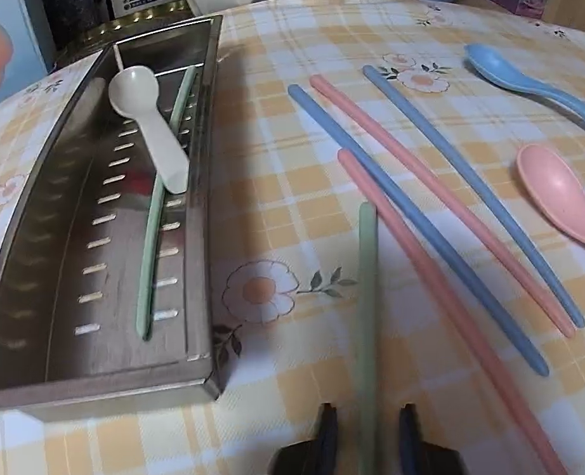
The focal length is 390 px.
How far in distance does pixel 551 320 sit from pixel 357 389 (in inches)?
3.55

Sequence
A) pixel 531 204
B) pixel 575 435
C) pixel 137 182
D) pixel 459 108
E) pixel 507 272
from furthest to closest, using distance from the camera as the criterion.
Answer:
pixel 459 108 → pixel 137 182 → pixel 531 204 → pixel 507 272 → pixel 575 435

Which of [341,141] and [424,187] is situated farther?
[341,141]

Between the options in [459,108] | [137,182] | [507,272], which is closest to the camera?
[507,272]

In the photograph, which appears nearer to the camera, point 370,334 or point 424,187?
point 370,334

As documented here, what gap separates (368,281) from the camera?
155 millimetres

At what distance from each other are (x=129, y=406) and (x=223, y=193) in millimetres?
111

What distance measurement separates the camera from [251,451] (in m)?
0.116

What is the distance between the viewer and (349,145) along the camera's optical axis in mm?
210

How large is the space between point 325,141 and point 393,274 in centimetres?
9.6

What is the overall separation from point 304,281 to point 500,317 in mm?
82

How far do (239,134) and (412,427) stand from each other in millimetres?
186

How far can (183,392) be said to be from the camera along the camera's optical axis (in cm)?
11.5

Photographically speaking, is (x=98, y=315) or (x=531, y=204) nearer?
(x=98, y=315)

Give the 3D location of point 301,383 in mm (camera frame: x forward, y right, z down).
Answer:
(131, 2, 51)

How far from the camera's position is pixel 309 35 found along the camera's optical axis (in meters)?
0.326

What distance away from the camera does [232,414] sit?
12.5 centimetres

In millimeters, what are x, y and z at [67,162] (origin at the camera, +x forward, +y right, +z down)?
(195, -129, -48)

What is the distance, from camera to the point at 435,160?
8.00 inches

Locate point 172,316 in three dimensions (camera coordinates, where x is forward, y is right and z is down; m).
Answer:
(0.152, -0.050, 0.030)

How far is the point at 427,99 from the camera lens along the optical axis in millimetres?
247

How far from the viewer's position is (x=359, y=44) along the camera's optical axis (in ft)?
1.016

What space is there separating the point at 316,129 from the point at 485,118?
0.114 meters
